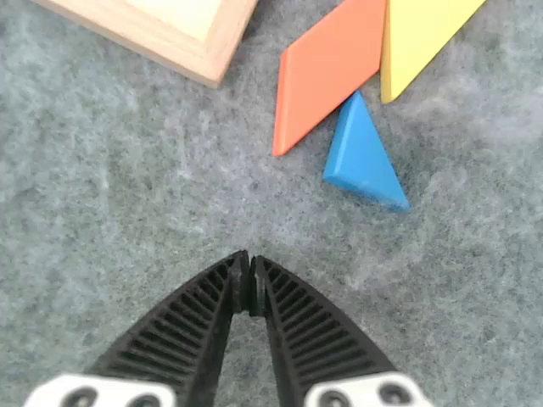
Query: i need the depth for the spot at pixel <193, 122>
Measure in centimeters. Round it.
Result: Roughly 13 cm from the viewpoint.
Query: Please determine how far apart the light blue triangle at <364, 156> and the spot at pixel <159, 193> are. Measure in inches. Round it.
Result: Roughly 3 in in a straight line.
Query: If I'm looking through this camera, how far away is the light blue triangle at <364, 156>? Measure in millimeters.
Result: 133 mm, roughly.
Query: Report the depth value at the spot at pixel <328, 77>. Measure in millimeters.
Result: I'd say 131 mm.
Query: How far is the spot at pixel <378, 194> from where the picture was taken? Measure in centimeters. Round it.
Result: I'd estimate 13 cm.
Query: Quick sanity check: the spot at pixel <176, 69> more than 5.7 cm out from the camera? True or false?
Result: true
